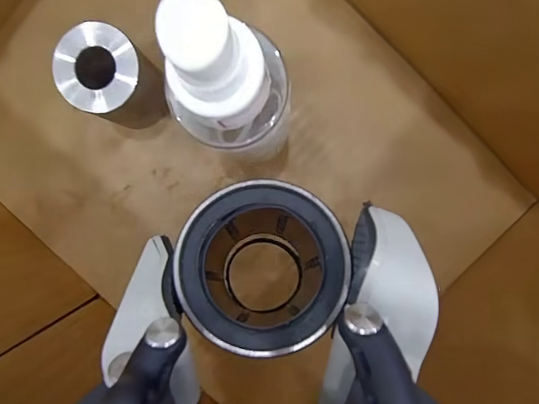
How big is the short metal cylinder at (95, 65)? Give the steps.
Physical size ≈ 3.9 cm
Edges: (95, 21), (95, 114)
Size in pixels = 114 - 21 = 93 px
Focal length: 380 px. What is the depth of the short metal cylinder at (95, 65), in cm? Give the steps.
Depth = focal length × physical size / size in pixels = 380 × 3.9 / 93 = 15.9 cm
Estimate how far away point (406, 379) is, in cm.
7.8
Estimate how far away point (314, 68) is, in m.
0.201
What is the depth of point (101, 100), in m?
0.162
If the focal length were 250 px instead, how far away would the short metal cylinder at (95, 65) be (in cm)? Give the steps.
Depth = focal length × physical size / size in pixels = 250 × 3.9 / 93 = 10.5 cm
